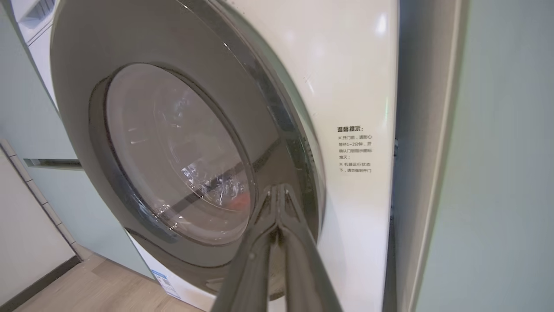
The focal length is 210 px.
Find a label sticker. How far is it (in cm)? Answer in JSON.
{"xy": [355, 146], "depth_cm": 19.0}
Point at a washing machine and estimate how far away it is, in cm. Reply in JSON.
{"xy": [226, 98], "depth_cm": 19.0}
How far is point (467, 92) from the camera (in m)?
0.149
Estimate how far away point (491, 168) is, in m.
0.162
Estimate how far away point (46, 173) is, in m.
0.631
